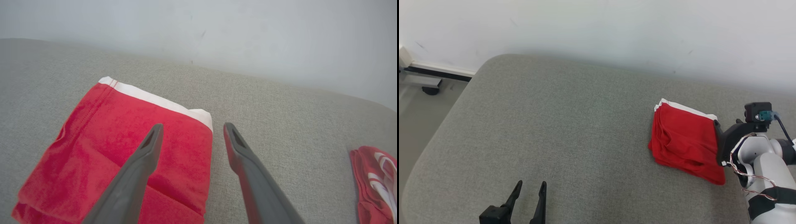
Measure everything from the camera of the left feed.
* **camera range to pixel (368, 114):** 27.3 cm
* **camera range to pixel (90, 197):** 14.3 cm
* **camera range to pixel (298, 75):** 42.5 cm
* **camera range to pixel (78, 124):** 16.6 cm
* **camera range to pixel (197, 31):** 39.5 cm
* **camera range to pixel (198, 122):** 19.4 cm
